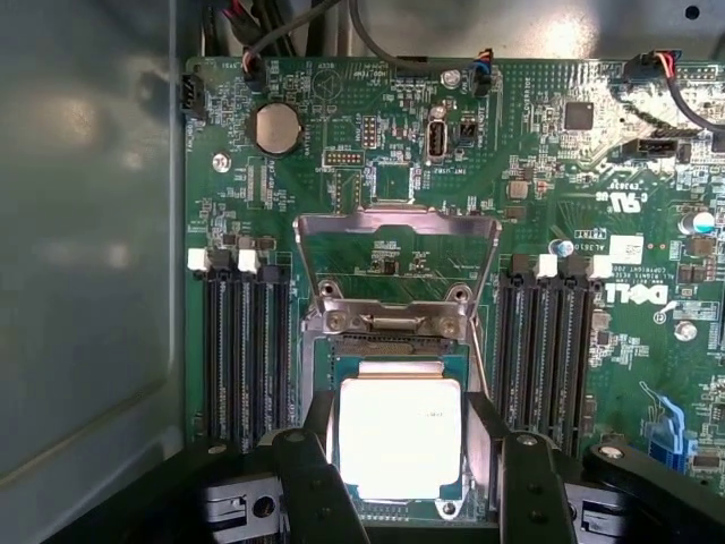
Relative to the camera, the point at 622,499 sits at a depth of 91 mm.
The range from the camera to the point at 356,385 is 140 mm.
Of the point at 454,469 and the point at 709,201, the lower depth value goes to the point at 454,469.
